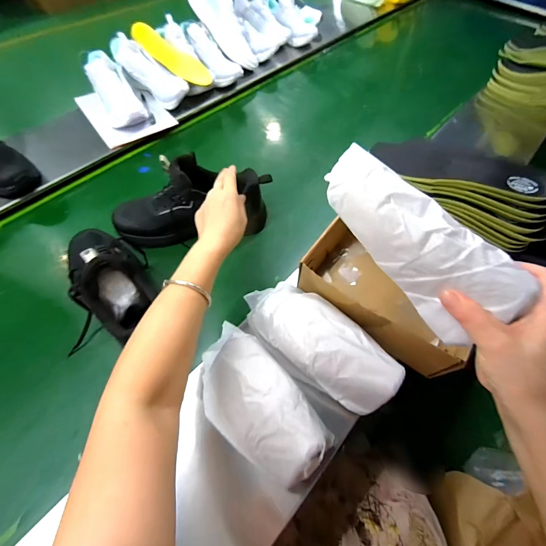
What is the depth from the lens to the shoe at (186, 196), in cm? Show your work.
Opposite edges: (111, 216), (262, 195)
Actual size parallel to the image plane: about 31.0 cm
Apparent size = sqrt((262 - 111)^2 + (216 - 195)^2) = 152 px
Focal length: about 280 px
Distance = focal length * actual size / apparent size = 280 * 31.0 / 152 = 57.1 cm
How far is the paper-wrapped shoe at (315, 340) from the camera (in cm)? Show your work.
Opposite edges: (254, 291), (383, 405)
Actual size parallel to the image plane: about 26.4 cm
Apparent size = sqrt((383 - 254)^2 + (405 - 291)^2) = 172 px
Distance = focal length * actual size / apparent size = 280 * 26.4 / 172 = 43.0 cm
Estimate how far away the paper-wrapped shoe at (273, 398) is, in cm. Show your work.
Opposite edges: (206, 351), (314, 472)
Actual size parallel to the image plane: about 22.1 cm
Apparent size = sqrt((314 - 206)^2 + (472 - 351)^2) = 162 px
Distance = focal length * actual size / apparent size = 280 * 22.1 / 162 = 38.2 cm
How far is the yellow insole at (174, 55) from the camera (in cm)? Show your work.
Opposite edges: (130, 28), (211, 83)
Actual size parallel to the image plane: about 27.3 cm
Apparent size = sqrt((211 - 130)^2 + (83 - 28)^2) = 98 px
Distance = focal length * actual size / apparent size = 280 * 27.3 / 98 = 78.0 cm
